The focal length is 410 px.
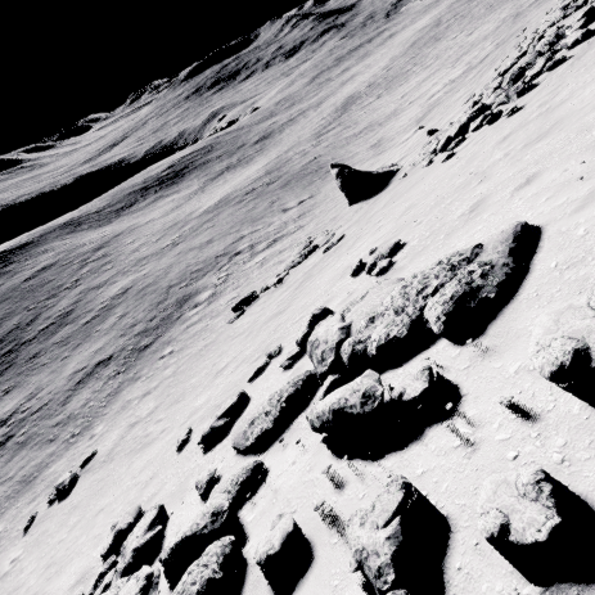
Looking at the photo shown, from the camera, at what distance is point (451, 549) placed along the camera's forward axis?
2.80 metres

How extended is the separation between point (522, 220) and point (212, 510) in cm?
577

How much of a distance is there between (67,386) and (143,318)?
17.4 ft

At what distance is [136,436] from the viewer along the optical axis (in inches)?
549

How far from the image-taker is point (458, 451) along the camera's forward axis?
3407 millimetres

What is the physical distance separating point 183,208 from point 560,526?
45.0 metres

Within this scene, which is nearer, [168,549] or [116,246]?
[168,549]

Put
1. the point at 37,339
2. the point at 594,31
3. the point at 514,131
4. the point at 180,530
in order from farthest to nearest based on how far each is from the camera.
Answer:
the point at 37,339, the point at 594,31, the point at 514,131, the point at 180,530

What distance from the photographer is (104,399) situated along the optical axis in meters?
20.0

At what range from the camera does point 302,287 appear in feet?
46.6

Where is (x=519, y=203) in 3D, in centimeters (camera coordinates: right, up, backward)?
(357, 151, -633)

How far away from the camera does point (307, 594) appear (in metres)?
3.54

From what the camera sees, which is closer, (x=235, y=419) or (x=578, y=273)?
(x=578, y=273)

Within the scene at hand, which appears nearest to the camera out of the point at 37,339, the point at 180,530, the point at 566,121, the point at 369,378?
the point at 369,378

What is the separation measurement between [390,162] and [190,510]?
20.7m

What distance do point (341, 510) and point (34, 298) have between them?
1679 inches

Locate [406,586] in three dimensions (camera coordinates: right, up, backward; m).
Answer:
(0.75, -1.96, -2.86)

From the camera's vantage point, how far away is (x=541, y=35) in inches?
792

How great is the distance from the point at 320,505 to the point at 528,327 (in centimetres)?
265

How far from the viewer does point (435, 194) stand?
36.1 feet

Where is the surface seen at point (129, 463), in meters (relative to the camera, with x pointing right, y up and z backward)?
(-4.87, -4.79, -12.54)

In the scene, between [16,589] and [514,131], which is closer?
[514,131]

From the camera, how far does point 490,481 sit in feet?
8.80
